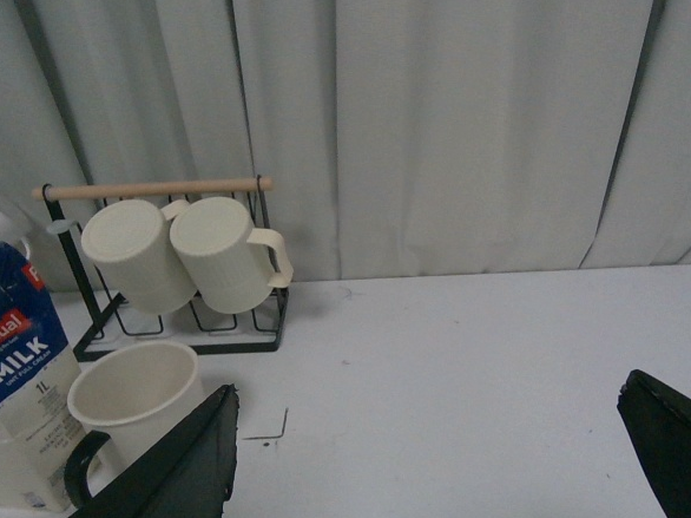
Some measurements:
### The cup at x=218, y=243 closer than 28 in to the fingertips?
Yes.

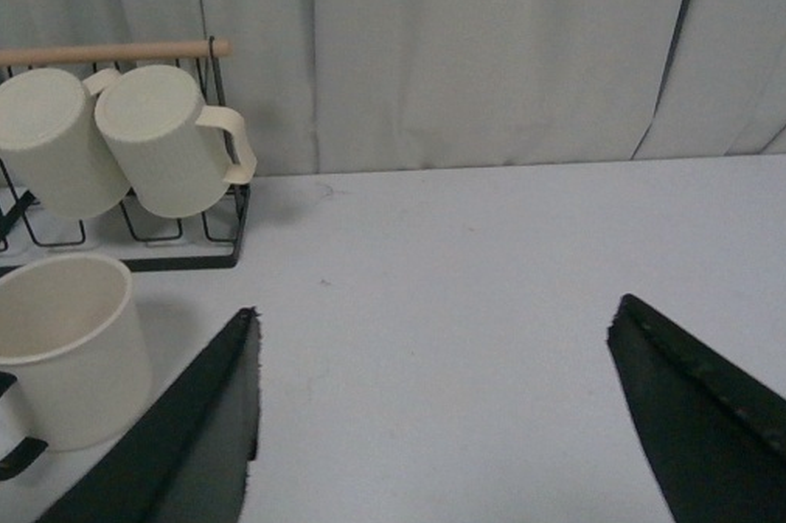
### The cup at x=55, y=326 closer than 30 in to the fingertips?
Yes.

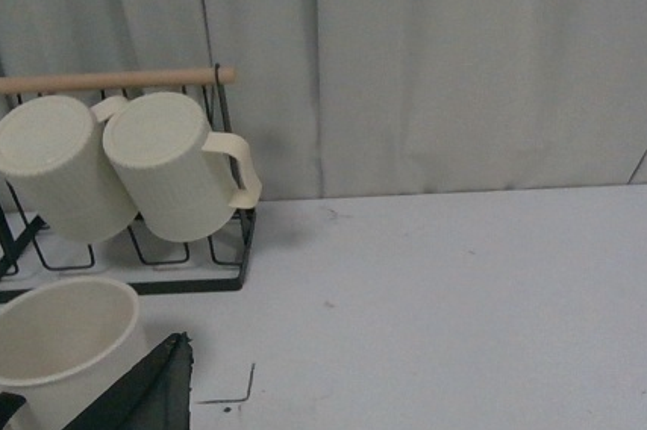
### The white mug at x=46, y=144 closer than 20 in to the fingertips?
Yes.

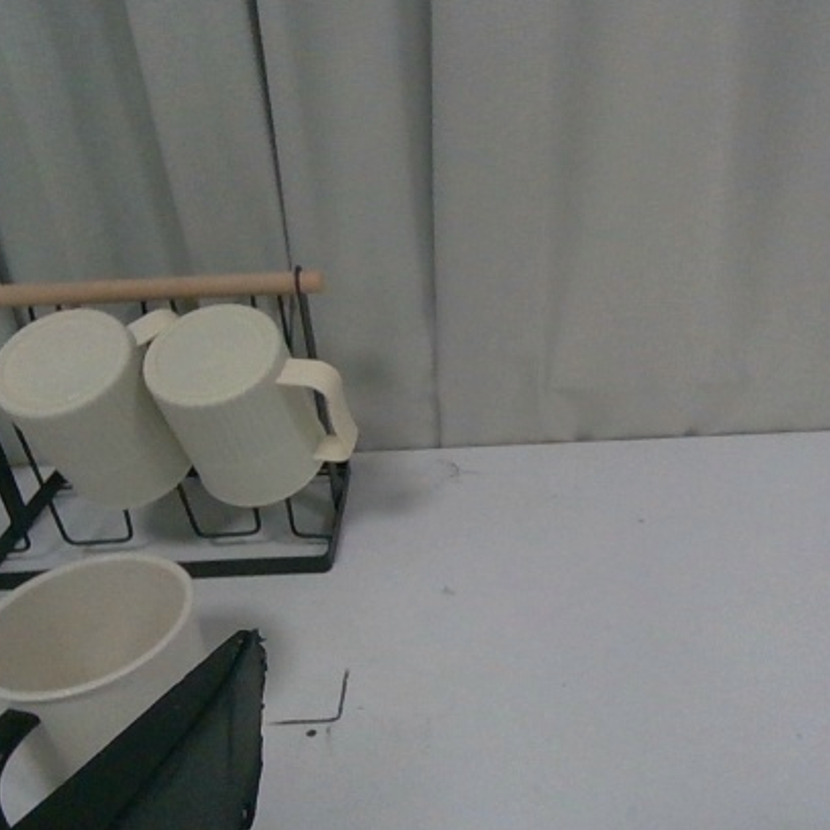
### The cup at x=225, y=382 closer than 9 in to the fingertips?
No.

